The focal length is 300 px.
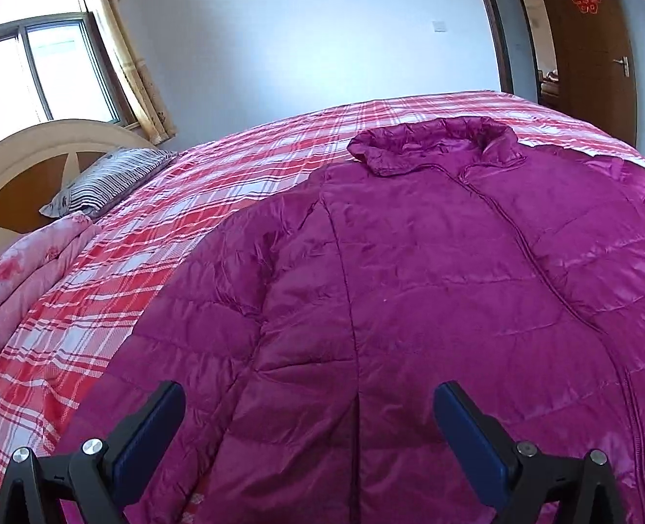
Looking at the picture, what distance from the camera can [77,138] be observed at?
906mm

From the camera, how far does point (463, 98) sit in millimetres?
866

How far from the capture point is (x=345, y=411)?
12.3cm

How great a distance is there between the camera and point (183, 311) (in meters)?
0.215

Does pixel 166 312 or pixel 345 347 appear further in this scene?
pixel 166 312

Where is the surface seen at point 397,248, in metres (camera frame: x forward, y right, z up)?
(0.200, 0.051, 0.010)

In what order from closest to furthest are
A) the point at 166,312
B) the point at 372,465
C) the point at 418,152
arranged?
the point at 372,465
the point at 166,312
the point at 418,152

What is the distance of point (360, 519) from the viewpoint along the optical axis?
0.277 feet

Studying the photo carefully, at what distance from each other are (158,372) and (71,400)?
12.0cm

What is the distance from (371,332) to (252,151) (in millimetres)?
706

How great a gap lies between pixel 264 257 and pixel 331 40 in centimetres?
202.5

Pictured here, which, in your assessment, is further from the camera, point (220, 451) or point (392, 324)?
point (392, 324)

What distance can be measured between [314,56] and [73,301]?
200.1cm

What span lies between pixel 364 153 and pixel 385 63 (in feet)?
6.108

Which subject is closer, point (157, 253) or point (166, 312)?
point (166, 312)

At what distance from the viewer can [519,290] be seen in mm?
152

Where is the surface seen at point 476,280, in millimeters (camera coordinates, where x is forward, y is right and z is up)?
(166, 94, -9)

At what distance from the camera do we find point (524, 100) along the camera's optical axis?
0.743m

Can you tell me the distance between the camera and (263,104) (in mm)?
1877

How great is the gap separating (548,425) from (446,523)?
61 mm

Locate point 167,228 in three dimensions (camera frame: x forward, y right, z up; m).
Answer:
(0.434, -0.247, 0.059)

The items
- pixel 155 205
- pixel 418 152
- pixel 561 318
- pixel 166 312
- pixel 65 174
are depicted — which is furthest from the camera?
pixel 65 174

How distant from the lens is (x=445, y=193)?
26.8 centimetres
